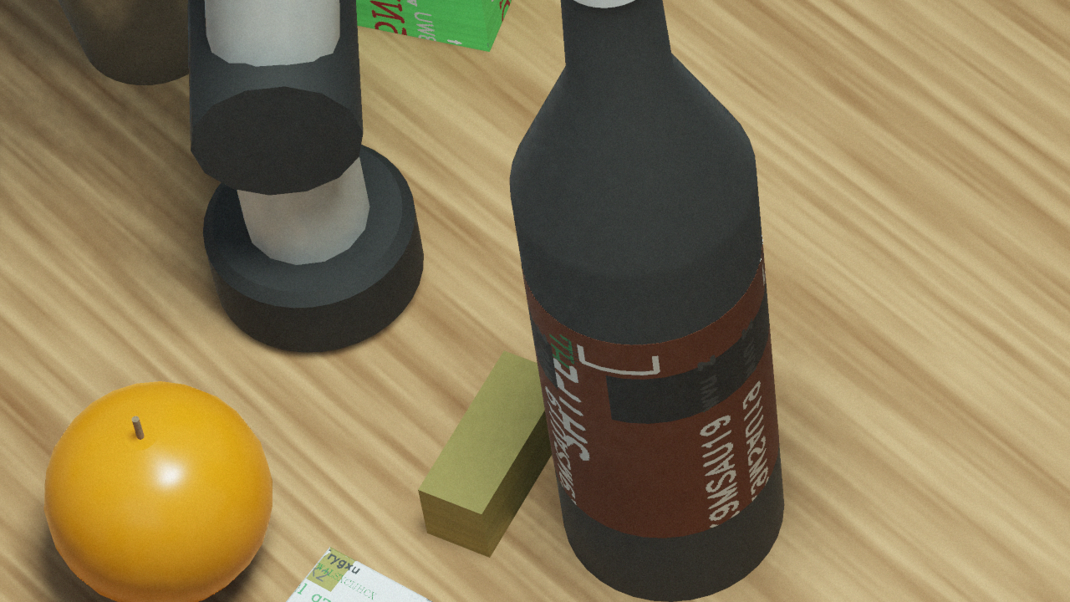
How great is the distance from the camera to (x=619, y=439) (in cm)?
131.8

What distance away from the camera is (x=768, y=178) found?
1.50 m

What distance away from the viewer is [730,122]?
1257 mm

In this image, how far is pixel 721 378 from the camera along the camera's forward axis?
4.266 ft

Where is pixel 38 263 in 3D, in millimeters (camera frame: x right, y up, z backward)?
(-181, 14, -1504)

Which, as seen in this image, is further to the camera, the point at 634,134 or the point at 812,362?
the point at 812,362

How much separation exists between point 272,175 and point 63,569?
0.517 ft

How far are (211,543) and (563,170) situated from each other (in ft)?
0.69

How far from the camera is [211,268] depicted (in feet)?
4.80

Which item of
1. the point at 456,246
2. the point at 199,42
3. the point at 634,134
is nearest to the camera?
the point at 634,134

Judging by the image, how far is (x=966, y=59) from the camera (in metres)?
1.52

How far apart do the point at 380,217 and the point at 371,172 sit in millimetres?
21

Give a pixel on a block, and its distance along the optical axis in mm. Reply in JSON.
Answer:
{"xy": [489, 460], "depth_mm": 1401}

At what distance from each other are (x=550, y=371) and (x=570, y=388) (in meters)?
0.01

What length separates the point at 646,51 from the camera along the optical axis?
1.20 meters

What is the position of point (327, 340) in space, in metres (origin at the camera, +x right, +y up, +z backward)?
(-0.073, -0.014, -1.459)

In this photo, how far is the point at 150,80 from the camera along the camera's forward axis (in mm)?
1545

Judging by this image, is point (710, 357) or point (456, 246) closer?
point (710, 357)
